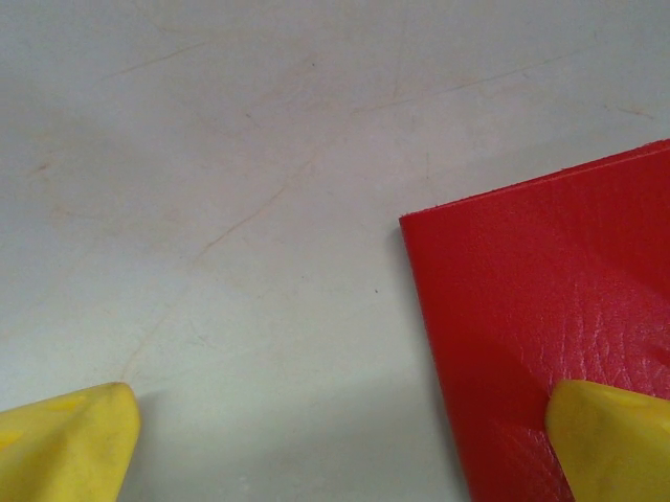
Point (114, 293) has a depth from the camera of 102 mm.
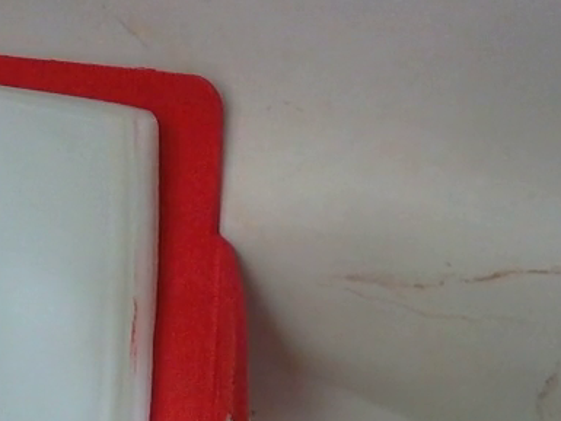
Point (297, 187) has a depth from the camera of 104 mm.
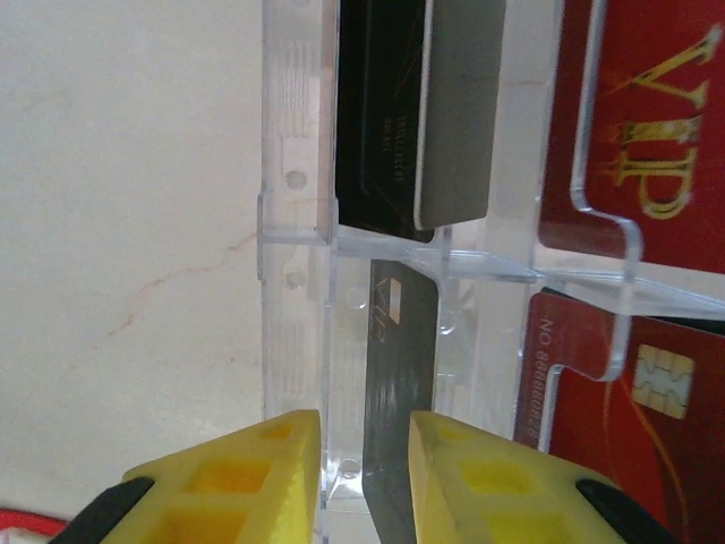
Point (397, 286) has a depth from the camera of 113 mm.
